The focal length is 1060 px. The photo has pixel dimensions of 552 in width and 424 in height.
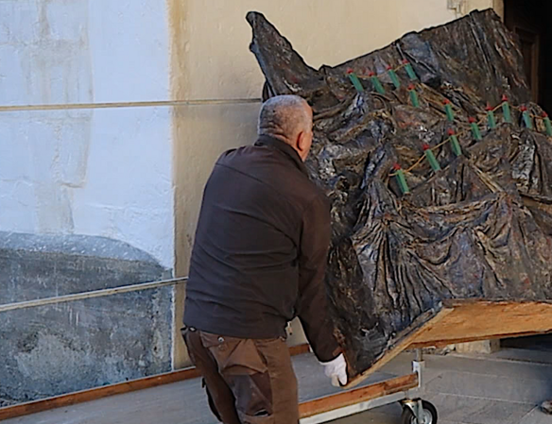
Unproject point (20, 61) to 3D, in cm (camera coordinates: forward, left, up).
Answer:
(617, 148, 87)

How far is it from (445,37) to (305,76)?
0.84 meters

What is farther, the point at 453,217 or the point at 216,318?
the point at 453,217

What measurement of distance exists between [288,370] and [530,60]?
4186mm

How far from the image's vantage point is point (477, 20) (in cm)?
541

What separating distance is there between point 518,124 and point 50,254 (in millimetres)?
2740

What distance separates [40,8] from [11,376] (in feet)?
7.08

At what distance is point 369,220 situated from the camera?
437 cm

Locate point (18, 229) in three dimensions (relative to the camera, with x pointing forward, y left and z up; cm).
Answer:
(636, 154, -11)

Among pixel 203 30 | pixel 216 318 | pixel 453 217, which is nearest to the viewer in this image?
pixel 216 318

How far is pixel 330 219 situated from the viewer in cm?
393

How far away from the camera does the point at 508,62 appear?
5.38 metres

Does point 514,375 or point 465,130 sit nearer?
point 465,130

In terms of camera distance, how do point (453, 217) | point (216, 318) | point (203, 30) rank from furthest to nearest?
point (203, 30), point (453, 217), point (216, 318)

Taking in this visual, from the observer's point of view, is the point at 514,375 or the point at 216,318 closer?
the point at 216,318

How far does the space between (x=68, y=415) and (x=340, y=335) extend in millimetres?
1358

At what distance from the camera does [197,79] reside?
18.5 ft

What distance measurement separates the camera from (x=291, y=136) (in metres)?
3.81

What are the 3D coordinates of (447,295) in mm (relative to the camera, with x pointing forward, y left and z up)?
(4238, -691, -335)

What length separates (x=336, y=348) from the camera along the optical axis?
3.93 m

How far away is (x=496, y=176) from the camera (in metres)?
4.69

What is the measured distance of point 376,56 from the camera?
5.16 m

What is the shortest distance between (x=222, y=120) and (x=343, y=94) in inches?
43.1
